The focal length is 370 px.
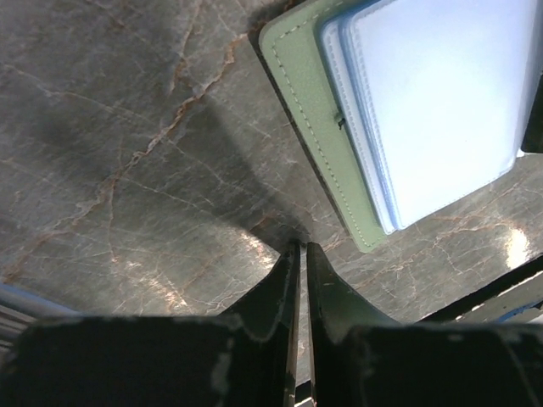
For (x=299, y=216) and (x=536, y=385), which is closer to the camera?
(x=536, y=385)

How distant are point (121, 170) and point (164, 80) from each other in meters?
0.028

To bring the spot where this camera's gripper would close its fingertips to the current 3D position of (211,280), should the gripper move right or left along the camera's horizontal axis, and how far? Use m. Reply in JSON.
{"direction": "left", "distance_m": 0.036}

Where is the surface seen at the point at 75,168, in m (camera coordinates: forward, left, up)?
(0.099, 0.050, 0.009)

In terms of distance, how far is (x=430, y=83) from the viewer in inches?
3.93

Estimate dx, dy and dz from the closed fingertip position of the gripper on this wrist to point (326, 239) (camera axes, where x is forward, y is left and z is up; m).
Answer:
(0.003, -0.010, 0.004)

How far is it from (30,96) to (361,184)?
0.309ft

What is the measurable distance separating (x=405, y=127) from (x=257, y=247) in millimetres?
69

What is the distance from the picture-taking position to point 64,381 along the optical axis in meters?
0.032

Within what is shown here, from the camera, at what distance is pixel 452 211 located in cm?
16.8

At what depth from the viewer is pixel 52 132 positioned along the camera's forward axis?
0.091 m

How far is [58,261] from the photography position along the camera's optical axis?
0.387ft

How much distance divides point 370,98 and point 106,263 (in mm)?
97

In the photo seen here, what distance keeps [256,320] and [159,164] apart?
0.176 ft

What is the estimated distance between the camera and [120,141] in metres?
0.097

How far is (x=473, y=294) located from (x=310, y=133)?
23.1cm

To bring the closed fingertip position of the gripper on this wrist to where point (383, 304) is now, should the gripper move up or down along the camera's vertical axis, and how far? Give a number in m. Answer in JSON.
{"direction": "down", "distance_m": 0.042}

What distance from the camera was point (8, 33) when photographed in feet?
0.249

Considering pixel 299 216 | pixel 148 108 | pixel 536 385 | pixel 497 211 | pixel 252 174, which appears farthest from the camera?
pixel 497 211

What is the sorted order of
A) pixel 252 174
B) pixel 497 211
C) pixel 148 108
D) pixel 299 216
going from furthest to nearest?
pixel 497 211
pixel 299 216
pixel 252 174
pixel 148 108

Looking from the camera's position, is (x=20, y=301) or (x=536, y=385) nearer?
(x=536, y=385)

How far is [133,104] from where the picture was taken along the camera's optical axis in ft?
0.301

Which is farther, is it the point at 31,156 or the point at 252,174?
the point at 252,174

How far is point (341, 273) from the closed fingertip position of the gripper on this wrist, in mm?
36

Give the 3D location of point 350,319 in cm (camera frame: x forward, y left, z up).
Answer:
(7.4, -1.6, -2.4)

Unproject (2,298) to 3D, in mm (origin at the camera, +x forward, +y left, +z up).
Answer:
(119, 81, -29)

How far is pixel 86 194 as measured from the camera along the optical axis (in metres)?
0.105
